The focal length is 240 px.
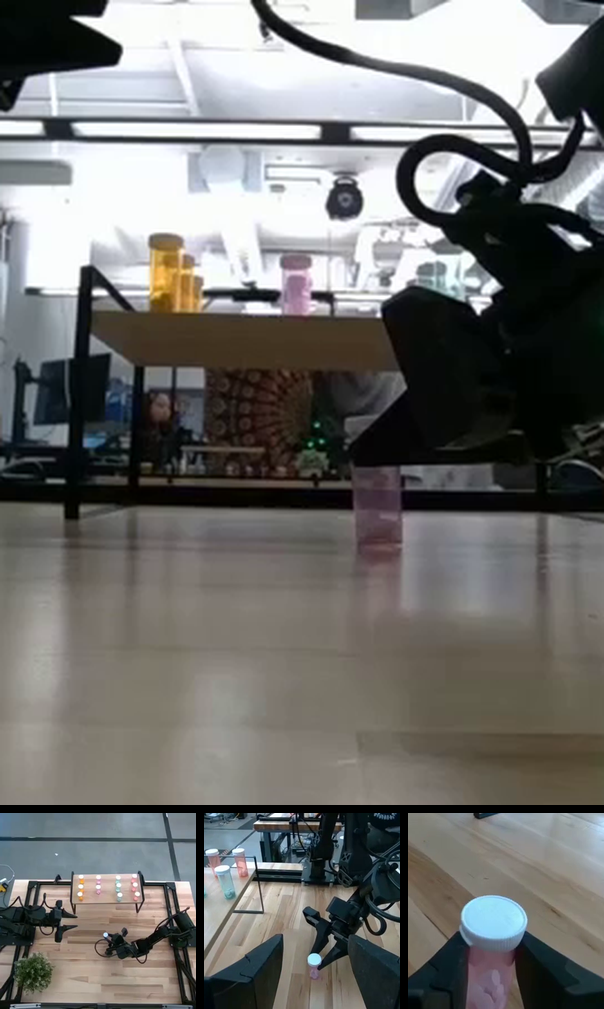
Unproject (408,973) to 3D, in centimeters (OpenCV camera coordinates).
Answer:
(-5.8, 3.8, 13.8)

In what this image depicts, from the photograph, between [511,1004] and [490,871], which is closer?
[511,1004]

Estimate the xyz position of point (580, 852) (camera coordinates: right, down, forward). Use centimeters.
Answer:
(7.8, -6.3, 27.1)

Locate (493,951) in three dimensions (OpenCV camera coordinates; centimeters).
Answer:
(-0.5, 1.4, 8.6)

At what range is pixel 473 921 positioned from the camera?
0.288ft

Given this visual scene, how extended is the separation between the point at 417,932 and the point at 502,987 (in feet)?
0.266

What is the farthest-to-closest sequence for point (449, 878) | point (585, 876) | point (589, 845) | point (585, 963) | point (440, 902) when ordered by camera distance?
point (589, 845), point (585, 876), point (449, 878), point (440, 902), point (585, 963)

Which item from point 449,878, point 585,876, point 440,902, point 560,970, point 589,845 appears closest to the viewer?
point 560,970

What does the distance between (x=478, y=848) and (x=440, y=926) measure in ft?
0.384

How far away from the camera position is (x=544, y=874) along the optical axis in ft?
0.759

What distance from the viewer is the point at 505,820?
0.314 metres

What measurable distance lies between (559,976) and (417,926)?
0.405 feet

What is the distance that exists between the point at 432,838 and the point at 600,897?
18.0 cm

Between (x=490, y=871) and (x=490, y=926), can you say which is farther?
(x=490, y=871)

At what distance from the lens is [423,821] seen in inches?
11.32

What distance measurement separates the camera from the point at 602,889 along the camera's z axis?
0.226 meters

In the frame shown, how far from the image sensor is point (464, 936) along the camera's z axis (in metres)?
0.089

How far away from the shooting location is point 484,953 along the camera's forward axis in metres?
0.087

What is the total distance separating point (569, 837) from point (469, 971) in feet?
0.801

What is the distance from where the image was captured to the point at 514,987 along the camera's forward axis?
143mm

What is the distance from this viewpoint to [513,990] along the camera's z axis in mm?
142

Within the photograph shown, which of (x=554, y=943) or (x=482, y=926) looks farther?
(x=554, y=943)

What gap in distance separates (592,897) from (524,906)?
62 mm
